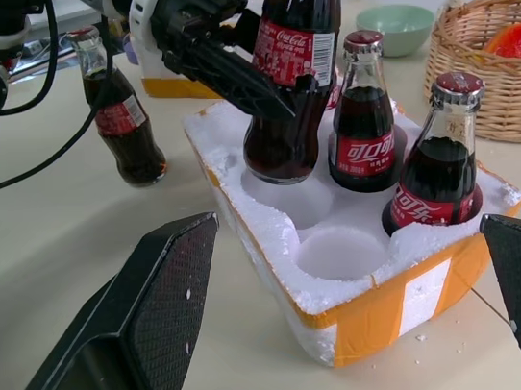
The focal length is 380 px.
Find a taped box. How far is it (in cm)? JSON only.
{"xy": [353, 287], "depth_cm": 21.8}
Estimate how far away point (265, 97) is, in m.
0.23
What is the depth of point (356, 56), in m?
0.26
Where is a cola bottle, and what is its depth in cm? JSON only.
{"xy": [434, 194], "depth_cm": 23.9}
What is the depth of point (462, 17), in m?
0.52
